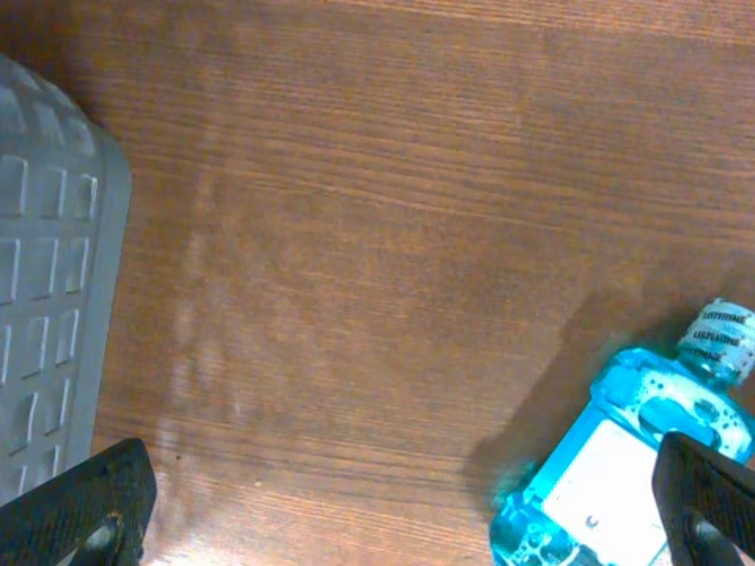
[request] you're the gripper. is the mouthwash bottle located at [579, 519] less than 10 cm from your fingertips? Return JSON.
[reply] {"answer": false}
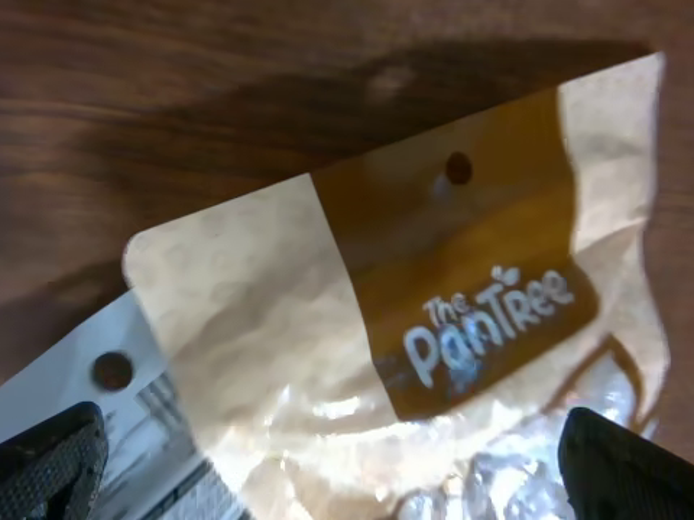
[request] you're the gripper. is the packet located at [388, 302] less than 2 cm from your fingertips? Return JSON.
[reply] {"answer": false}
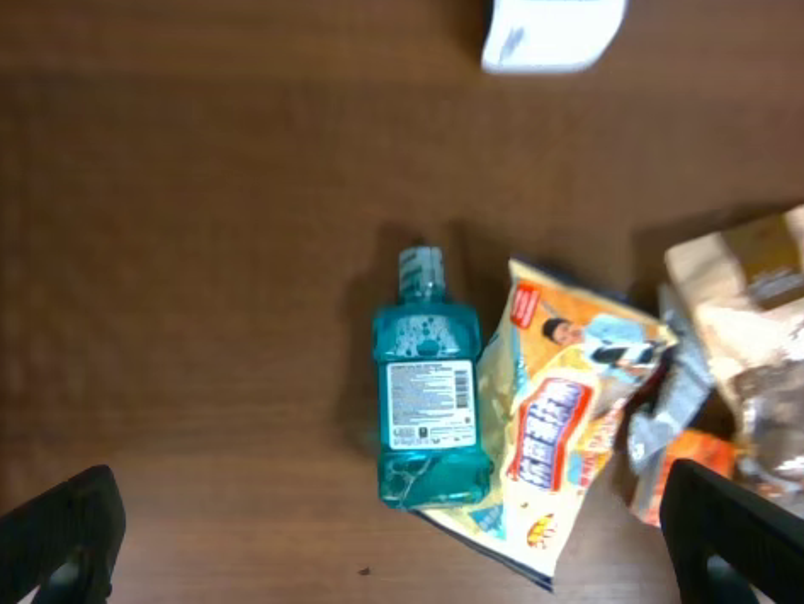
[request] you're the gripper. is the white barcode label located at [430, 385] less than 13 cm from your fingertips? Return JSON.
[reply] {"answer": false}
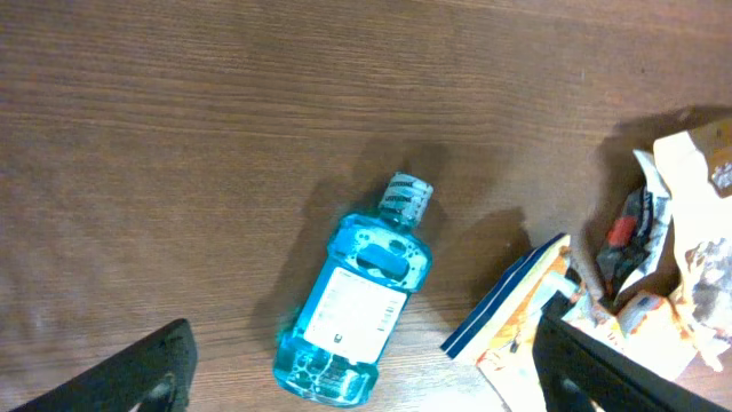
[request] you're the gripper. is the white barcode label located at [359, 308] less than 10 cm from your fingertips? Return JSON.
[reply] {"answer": false}
